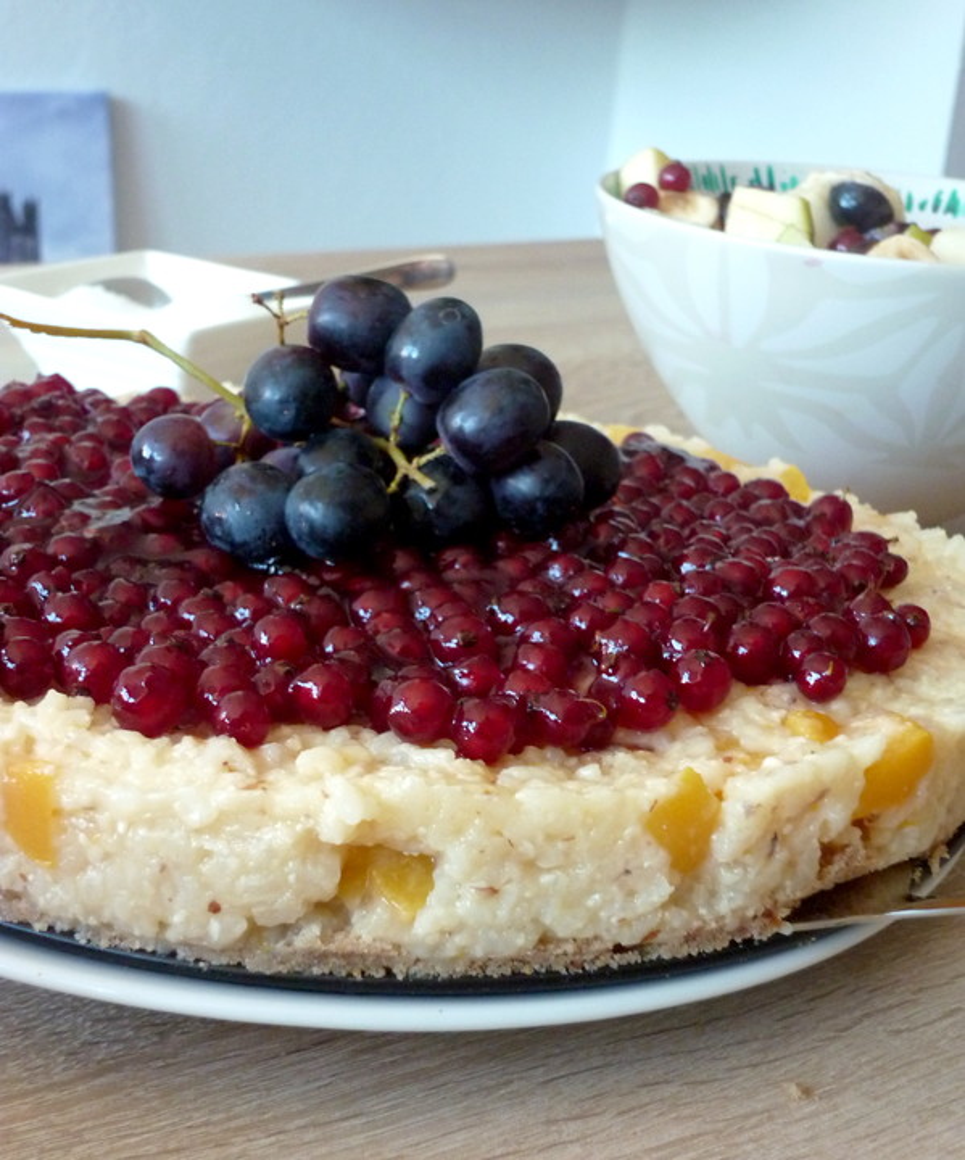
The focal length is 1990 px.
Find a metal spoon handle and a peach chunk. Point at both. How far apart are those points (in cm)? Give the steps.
Metal spoon handle: at (392, 273), depth ≈ 62.0 cm
Peach chunk: at (685, 820), depth ≈ 34.2 cm
Offset in the image plane ≈ 15.1 cm
Depth offset = 62.0 - 34.2 = 27.8 cm
Distance = √(offset in the image plane² + depth offset²) = √(15.1² + 27.8²) = 31.6 cm
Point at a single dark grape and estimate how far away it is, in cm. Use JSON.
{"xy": [493, 419], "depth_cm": 39.1}
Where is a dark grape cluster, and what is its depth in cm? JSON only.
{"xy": [382, 435], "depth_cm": 41.5}
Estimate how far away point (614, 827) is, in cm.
33.9
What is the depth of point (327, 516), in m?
0.385
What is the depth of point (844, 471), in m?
0.518
